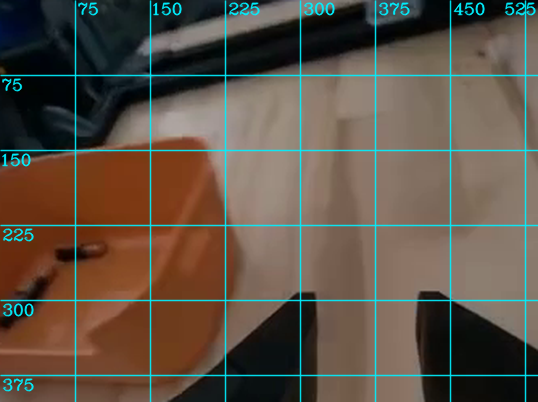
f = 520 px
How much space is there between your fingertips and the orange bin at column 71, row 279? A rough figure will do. 13 inches
